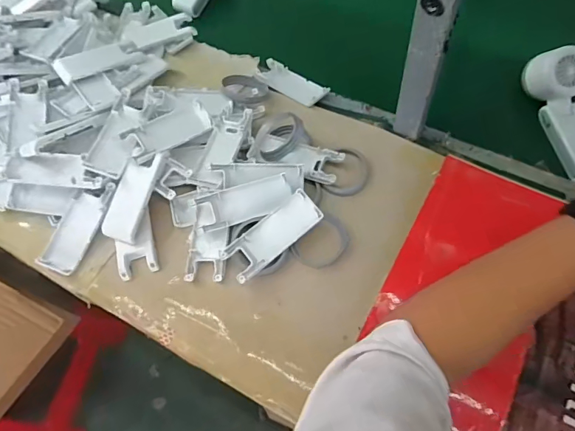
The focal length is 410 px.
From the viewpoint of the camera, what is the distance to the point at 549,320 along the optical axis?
37.6cm

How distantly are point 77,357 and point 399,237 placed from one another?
911mm

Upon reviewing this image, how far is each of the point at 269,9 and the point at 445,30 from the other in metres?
0.413

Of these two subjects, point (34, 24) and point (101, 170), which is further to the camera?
point (34, 24)

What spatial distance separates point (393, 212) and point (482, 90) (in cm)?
38.0

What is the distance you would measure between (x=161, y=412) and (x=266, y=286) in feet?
2.660

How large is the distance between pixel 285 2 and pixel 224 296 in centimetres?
49.3

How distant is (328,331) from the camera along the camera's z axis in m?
0.394

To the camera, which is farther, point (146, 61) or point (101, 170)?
point (146, 61)

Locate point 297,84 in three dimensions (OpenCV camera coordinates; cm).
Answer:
(1.5, -17.2, 52.8)

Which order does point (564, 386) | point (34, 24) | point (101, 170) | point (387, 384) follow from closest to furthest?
point (387, 384) → point (564, 386) → point (101, 170) → point (34, 24)

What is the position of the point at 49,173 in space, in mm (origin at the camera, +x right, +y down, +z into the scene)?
(-253, -46, 452)

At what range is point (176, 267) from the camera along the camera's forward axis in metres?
0.438

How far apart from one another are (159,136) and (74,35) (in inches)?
9.23

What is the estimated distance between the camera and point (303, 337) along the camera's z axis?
395mm

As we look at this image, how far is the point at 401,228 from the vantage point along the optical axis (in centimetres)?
42.8

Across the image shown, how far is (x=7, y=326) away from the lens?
0.505 metres

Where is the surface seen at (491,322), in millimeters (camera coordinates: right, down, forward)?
(178, 92, 350)

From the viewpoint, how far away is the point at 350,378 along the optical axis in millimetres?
274

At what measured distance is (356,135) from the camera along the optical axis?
477mm

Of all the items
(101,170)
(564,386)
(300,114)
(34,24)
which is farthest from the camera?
(34,24)

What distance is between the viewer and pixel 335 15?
61.6 centimetres

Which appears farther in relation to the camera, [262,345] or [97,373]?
[97,373]
